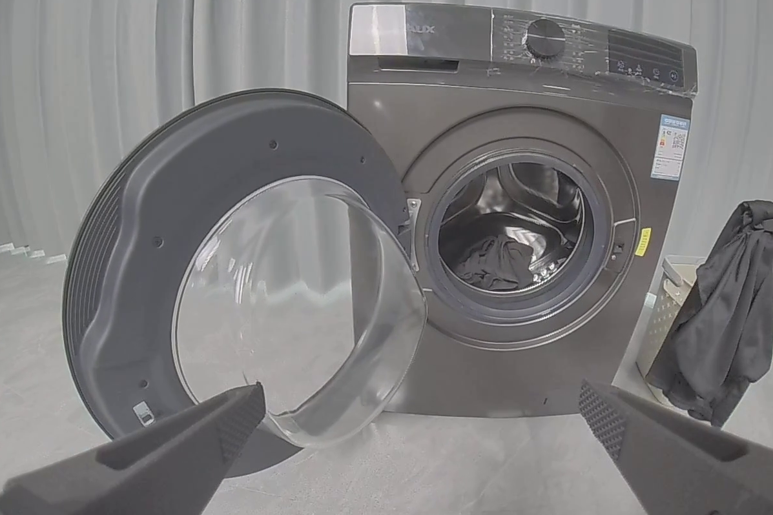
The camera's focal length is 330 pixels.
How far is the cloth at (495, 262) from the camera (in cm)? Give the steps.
True size ≈ 17.8 cm
Edges: (458, 264), (530, 262)
Size in the image = √((530 - 458)² + (264 - 262)²) = 72 px
Distance = focal length × true size / size in the image = 330 × 17.8 / 72 = 81.6 cm
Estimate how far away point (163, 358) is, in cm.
23.3
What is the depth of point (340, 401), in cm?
42.3
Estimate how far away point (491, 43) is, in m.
0.467
